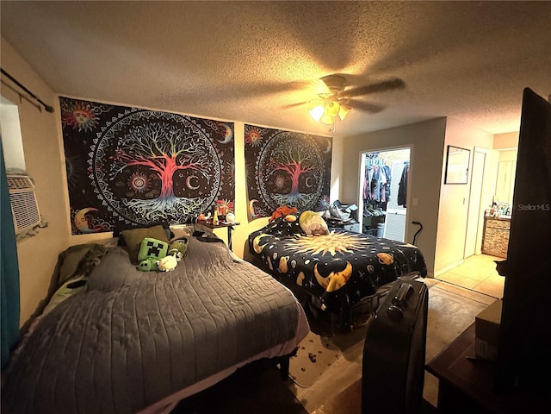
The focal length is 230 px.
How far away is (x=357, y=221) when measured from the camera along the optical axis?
14.9ft

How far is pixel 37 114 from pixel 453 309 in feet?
14.7

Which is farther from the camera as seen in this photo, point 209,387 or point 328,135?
point 328,135

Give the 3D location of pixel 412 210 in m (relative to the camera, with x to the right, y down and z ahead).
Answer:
(2.14, 0.06, 3.57)

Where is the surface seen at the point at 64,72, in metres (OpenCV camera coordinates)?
(-1.68, -1.06, 1.82)

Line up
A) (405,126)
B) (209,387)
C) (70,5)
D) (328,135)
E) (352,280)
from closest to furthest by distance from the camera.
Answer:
(70,5)
(209,387)
(352,280)
(405,126)
(328,135)

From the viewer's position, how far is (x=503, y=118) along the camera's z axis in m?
3.10

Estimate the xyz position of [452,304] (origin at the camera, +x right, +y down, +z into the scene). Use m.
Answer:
(2.10, 1.16, 2.72)

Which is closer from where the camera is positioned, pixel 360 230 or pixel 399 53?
pixel 399 53

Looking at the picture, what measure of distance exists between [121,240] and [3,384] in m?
1.65

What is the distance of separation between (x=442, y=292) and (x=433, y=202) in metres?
1.23

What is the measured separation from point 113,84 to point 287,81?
157 cm

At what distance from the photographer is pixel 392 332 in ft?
2.28

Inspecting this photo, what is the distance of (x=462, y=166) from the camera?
3.55 m

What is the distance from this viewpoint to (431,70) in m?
1.79

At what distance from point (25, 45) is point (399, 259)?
3.51m

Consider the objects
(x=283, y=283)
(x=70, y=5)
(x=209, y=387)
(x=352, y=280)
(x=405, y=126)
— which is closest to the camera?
(x=70, y=5)

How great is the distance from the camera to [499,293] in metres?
2.96

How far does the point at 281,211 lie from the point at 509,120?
344 cm

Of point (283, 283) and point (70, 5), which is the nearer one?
point (70, 5)

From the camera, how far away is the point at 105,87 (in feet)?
6.95

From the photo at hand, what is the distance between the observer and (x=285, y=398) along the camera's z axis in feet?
5.16

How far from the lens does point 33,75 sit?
1.77 metres
